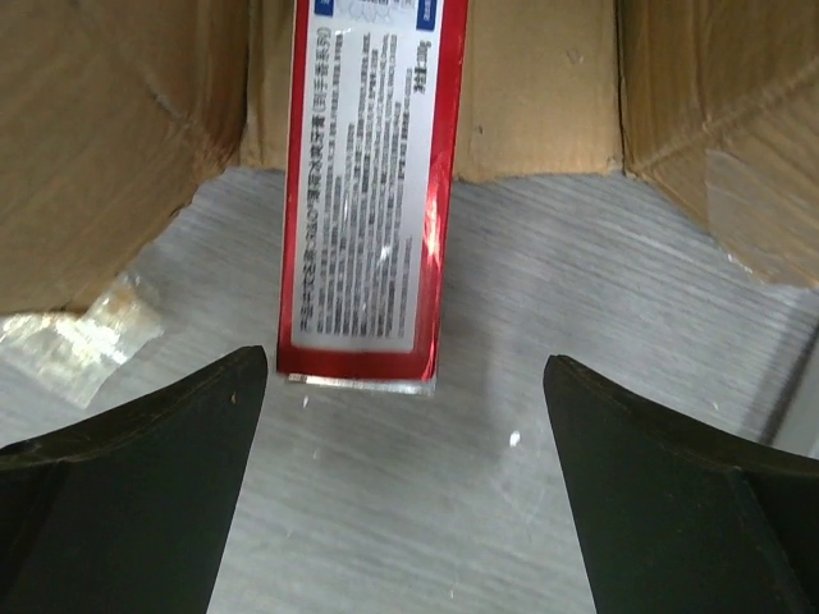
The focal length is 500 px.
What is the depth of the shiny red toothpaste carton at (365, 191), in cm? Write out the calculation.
Actual span: about 4.3 cm
Edge pixels: (286, 187), (449, 196)
Apparent span = sqrt((449 - 286)^2 + (196 - 187)^2) = 163 px
Distance from the camera = focal length * actual span / apparent span = 500 * 4.3 / 163 = 13.2 cm
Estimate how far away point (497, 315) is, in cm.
19.2
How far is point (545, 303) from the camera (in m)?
0.193
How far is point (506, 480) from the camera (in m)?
0.191
